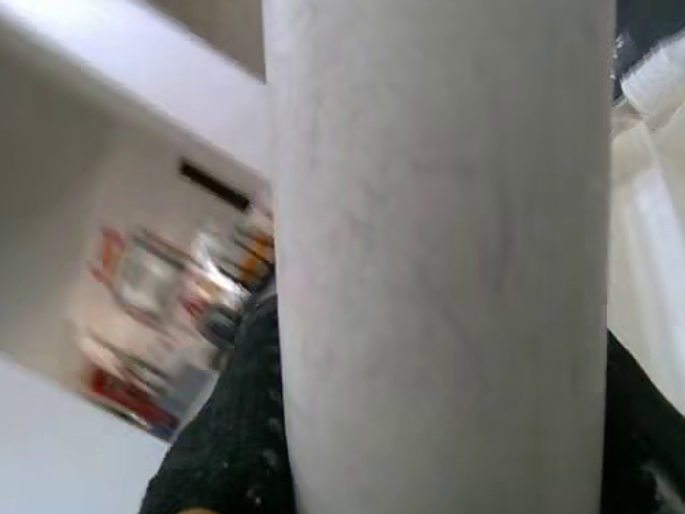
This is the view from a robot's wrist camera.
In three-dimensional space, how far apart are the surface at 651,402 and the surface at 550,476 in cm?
1.6 centimeters
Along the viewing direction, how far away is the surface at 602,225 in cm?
5.9 centimeters
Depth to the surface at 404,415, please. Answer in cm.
5.1 centimeters
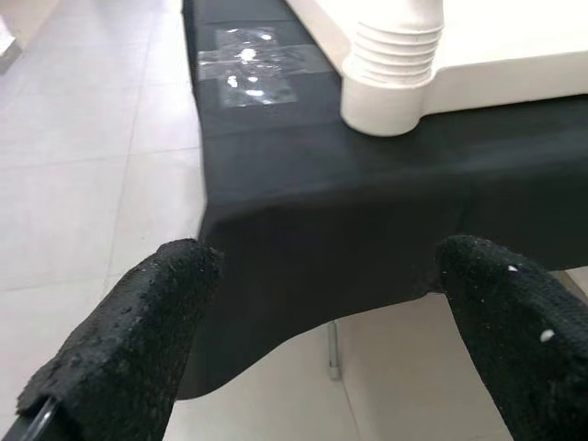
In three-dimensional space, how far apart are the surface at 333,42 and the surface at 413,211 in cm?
17.5 centimeters
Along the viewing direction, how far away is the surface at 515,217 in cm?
24.2 centimeters
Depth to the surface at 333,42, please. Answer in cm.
31.3 centimeters
